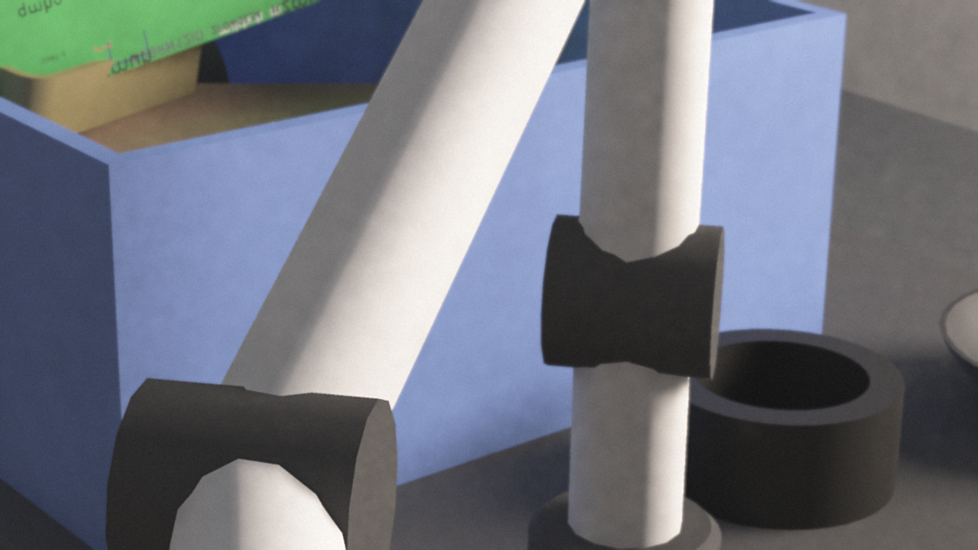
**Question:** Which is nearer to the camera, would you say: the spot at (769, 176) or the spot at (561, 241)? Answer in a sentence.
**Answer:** The spot at (561, 241) is closest.

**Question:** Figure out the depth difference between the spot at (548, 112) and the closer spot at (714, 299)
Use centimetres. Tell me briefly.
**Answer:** Something like 15.7cm.

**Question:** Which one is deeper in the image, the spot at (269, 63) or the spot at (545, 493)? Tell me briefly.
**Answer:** the spot at (269, 63)

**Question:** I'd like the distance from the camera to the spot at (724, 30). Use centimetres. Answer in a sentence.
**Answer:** That's 106.3cm.

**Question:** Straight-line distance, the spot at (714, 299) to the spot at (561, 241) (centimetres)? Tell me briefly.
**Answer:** Close to 5.9cm.

